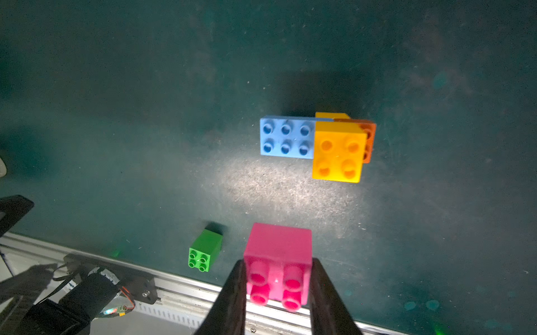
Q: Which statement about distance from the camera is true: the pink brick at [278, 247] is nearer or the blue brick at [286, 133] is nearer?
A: the pink brick is nearer
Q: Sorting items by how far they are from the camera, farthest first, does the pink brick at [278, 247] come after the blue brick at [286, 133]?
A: yes
